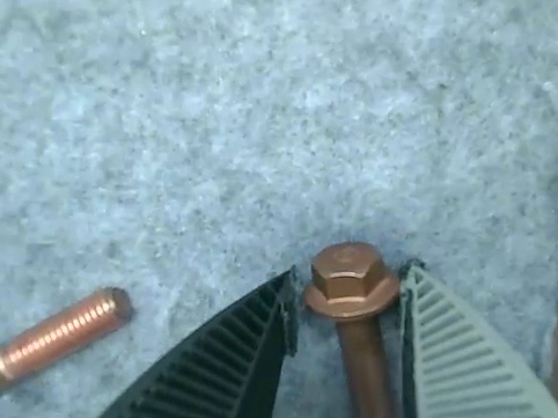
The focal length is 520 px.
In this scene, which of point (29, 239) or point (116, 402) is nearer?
point (116, 402)

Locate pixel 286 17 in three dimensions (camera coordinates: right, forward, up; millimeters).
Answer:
(1, 98, 36)

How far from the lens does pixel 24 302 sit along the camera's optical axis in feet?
0.385

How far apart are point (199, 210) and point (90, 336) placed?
0.035 meters

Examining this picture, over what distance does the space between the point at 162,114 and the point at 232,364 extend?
0.050 m

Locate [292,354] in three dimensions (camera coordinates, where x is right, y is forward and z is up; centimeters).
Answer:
(0.3, 11.9, -3.3)

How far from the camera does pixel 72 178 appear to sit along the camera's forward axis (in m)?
0.109

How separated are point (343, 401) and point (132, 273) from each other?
0.056m

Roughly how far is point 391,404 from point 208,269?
50 millimetres

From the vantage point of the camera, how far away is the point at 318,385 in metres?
0.120

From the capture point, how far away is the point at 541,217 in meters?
0.106

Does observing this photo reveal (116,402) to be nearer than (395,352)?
Yes

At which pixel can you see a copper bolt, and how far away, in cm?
(352, 285), 10.5 cm

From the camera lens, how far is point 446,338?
9.5 centimetres

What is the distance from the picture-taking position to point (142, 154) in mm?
107

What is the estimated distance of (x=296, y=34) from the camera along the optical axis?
0.324 ft

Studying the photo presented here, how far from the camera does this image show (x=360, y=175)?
10.5cm
